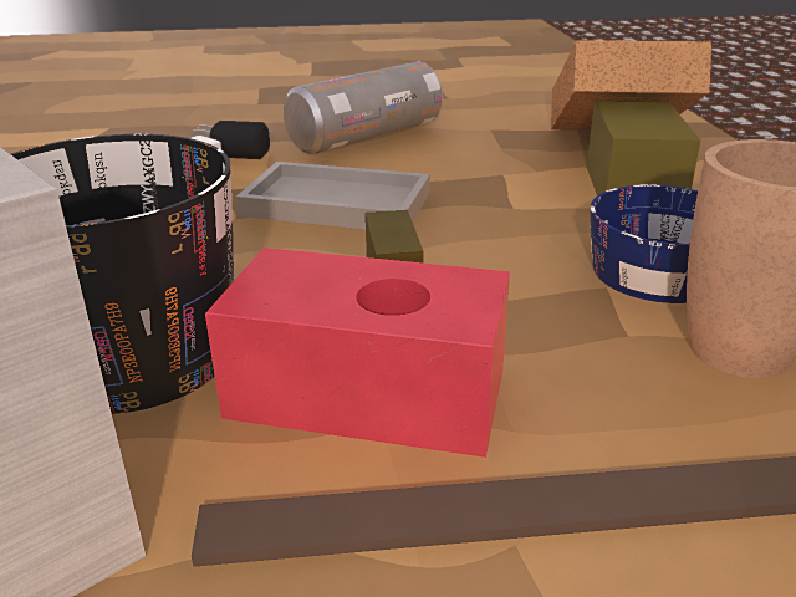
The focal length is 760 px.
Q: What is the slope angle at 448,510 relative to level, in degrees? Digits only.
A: 0
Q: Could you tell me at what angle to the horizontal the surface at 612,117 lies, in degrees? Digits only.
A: 0
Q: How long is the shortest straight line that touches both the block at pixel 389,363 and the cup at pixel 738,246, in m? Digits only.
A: 0.084
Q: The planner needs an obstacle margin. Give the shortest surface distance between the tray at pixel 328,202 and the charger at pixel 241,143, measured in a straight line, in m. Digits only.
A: 0.042
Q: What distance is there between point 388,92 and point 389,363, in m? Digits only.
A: 0.384
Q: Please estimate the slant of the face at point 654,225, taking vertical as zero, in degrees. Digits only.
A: 10
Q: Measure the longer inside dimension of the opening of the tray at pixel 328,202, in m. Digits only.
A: 0.104
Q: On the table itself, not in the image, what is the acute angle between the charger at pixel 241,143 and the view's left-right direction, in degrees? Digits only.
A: 10
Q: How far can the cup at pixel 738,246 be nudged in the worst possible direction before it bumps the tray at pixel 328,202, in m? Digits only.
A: 0.179
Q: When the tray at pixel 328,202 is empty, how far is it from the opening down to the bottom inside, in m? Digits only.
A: 0.009
